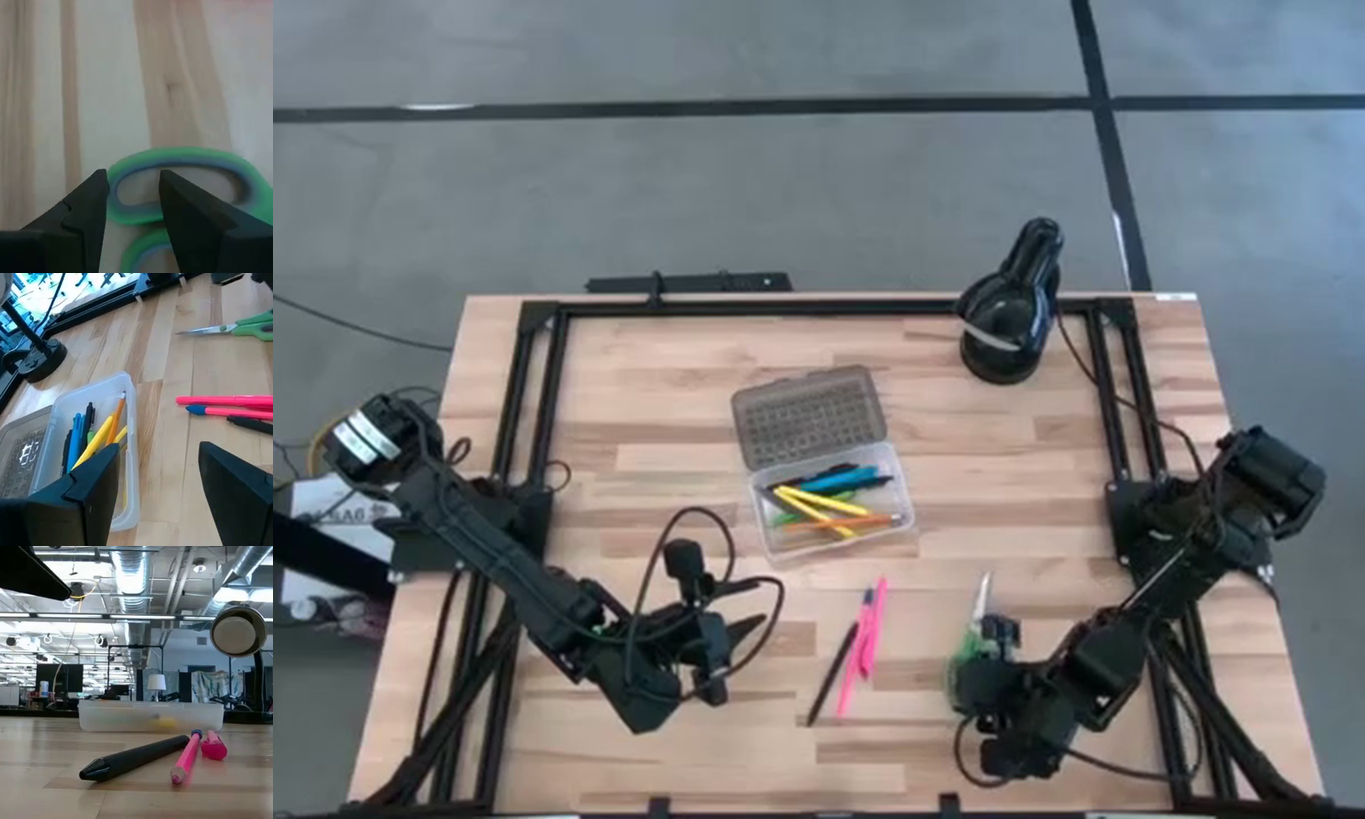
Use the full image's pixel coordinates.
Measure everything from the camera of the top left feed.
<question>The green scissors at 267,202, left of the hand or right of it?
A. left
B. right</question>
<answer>B</answer>
